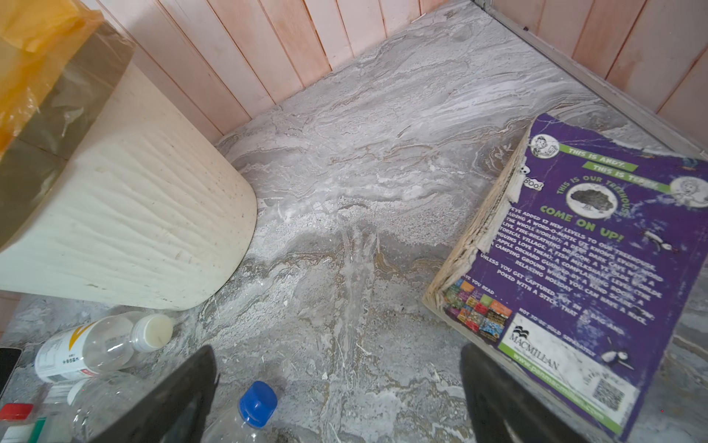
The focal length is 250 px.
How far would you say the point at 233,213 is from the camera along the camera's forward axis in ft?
1.06

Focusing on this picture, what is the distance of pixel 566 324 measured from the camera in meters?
0.17

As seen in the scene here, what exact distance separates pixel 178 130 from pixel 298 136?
19.0cm

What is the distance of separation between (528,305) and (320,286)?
7.43 inches

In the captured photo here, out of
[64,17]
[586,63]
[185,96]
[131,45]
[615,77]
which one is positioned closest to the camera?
[64,17]

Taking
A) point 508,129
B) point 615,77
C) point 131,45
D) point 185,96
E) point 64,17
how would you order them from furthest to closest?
point 185,96, point 615,77, point 508,129, point 131,45, point 64,17

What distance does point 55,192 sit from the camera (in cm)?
17.9

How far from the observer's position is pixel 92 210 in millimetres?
200

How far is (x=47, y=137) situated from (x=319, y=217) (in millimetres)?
240

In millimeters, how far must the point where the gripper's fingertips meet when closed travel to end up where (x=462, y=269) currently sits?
145

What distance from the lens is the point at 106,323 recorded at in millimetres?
317

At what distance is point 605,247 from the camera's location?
176mm

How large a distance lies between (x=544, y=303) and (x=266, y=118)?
1.594 feet

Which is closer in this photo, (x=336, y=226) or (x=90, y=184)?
(x=90, y=184)

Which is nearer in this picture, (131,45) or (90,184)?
(90,184)

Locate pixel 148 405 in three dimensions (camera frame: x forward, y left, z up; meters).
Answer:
(0.067, 0.051, -0.048)

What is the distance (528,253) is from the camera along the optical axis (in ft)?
0.62

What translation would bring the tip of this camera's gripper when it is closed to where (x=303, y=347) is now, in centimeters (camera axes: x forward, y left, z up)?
(16.4, 3.3, -7.7)

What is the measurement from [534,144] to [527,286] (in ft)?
0.39

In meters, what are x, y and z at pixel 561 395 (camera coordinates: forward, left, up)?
(0.155, -0.141, -0.105)

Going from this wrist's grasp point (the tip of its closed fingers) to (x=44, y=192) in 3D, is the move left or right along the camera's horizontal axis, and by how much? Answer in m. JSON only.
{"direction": "left", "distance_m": 0.203}

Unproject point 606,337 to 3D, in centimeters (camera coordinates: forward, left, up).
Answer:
(15.8, -17.3, -7.2)

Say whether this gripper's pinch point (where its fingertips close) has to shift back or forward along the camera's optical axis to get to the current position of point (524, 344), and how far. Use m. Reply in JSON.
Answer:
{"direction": "forward", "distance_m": 0.076}

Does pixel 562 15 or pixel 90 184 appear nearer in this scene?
pixel 90 184

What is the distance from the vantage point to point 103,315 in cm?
42.3

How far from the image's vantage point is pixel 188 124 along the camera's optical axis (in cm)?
30.1

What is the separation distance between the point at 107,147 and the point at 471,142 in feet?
1.15
